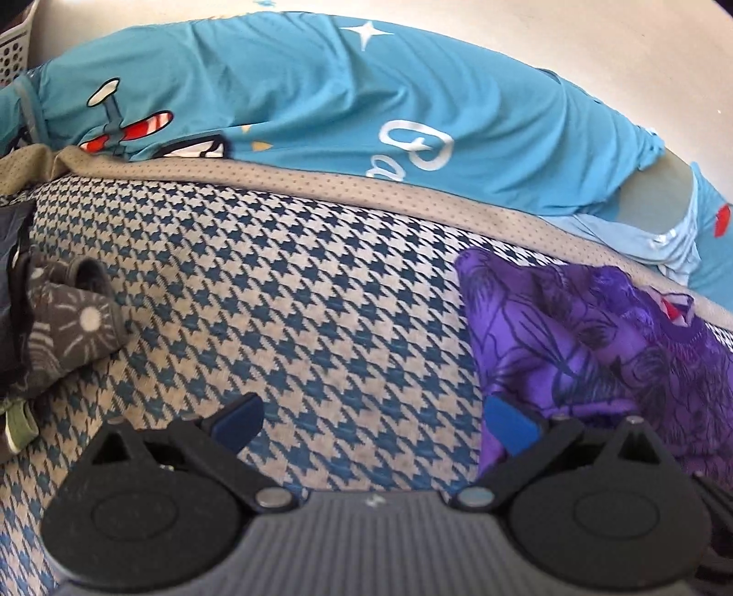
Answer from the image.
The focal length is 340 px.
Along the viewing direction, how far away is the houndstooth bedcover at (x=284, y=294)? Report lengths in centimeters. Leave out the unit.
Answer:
24.1
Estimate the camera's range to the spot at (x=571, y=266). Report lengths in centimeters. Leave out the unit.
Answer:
27.8
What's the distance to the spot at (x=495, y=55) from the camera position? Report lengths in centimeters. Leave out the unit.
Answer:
25.5
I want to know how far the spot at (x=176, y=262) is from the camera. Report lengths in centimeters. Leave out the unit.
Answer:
23.6
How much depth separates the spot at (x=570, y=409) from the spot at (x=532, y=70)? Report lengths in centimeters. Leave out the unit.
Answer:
8.2
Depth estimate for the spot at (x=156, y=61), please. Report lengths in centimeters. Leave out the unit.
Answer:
24.2
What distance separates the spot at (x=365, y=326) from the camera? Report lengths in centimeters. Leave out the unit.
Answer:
23.7
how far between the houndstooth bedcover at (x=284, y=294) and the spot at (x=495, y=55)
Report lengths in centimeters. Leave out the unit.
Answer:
31.1
